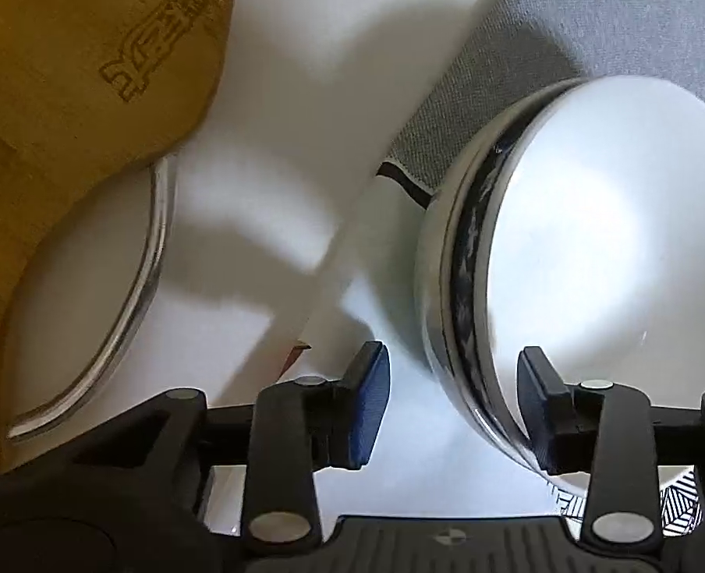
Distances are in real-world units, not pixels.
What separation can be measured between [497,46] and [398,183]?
0.064 m

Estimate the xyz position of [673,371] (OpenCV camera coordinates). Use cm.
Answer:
(10.5, 3.1, 17.2)

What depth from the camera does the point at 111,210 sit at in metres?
0.161

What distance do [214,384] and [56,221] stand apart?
6.7 centimetres

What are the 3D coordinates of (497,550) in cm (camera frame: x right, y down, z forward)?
(1.5, 3.0, 5.9)

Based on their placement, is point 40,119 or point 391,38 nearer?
point 40,119

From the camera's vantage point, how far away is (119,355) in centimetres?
16.3

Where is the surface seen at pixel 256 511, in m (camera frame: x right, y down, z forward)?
(-0.013, 0.028, 0.070)

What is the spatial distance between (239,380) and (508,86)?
13.6 cm

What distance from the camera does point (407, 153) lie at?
0.607 feet

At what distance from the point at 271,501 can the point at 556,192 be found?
12.8 centimetres

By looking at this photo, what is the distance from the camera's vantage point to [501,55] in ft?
0.628

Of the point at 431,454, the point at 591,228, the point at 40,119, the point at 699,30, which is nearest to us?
the point at 40,119

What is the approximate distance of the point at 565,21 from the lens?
19.9 centimetres

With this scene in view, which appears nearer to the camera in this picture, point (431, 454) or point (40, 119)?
point (40, 119)

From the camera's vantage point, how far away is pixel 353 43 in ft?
0.580

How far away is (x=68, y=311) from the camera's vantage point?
0.522ft

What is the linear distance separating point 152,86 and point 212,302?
66mm

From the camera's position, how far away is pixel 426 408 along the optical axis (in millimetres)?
194

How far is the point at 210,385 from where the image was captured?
17.3cm

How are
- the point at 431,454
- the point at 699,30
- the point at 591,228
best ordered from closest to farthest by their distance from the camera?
1. the point at 591,228
2. the point at 431,454
3. the point at 699,30

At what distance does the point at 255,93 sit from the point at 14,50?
0.255ft
